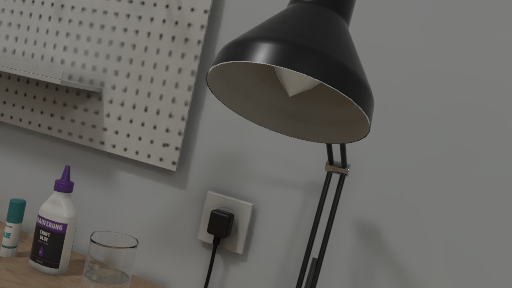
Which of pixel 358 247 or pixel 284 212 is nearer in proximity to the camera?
pixel 358 247

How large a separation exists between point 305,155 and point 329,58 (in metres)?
0.404

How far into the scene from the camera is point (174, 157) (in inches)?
30.00

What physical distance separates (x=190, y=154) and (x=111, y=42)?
0.249 m

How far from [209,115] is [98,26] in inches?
10.67

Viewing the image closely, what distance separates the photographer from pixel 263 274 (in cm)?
72.5

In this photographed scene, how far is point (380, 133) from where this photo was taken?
2.180ft

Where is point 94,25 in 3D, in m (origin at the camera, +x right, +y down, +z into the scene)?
(-0.293, -0.215, 0.831)

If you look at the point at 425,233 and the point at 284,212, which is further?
the point at 284,212

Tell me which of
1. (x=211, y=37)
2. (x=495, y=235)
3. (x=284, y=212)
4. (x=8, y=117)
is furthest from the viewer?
(x=8, y=117)

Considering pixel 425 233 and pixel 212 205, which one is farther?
pixel 212 205

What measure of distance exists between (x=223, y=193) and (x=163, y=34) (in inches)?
11.31

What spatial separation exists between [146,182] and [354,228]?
14.52 inches

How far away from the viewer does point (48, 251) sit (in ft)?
2.382

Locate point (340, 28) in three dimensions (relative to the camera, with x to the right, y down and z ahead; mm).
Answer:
(64, -88, 348)

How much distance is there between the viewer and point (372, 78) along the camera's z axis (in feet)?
2.200

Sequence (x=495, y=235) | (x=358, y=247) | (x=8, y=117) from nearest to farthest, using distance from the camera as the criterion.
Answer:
(x=495, y=235)
(x=358, y=247)
(x=8, y=117)

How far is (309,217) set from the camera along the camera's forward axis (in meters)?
0.700

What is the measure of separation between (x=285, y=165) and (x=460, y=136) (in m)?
0.254

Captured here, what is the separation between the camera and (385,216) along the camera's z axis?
0.659m

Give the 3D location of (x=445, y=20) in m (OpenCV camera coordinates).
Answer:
(0.263, -0.172, 0.636)

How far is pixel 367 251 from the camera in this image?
667mm

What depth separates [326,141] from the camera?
412mm
